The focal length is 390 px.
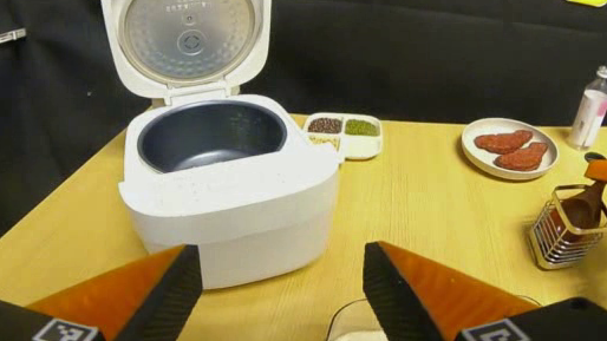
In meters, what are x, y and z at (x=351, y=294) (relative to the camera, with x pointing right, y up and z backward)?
(0.060, -0.179, -0.450)

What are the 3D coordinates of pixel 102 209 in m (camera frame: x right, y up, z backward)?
(-0.324, -0.091, -0.562)

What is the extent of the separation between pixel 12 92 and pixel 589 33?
1.54 metres

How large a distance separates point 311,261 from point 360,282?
7.1 centimetres

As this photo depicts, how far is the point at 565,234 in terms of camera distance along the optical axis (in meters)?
0.39

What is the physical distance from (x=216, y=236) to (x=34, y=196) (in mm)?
929

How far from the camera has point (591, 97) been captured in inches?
23.71

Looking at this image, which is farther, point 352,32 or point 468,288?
point 352,32

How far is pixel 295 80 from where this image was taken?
2.827 feet

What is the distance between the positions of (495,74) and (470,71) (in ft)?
0.22

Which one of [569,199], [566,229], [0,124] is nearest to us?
[566,229]

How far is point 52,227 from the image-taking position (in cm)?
50.8

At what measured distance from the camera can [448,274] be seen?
131 millimetres

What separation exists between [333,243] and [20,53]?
0.96 m

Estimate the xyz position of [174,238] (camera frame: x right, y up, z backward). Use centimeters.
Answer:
(-12.3, -8.2, -35.4)

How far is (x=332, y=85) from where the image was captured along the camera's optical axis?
2.818 feet

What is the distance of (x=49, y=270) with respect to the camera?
43.4 cm

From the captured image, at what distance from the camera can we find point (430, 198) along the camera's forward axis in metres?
0.60

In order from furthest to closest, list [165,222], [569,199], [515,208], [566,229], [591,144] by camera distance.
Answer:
[591,144], [515,208], [569,199], [566,229], [165,222]

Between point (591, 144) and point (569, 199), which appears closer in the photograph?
point (569, 199)

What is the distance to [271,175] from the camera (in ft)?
1.24

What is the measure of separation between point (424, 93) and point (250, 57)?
47.0 centimetres

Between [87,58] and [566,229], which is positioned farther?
[87,58]
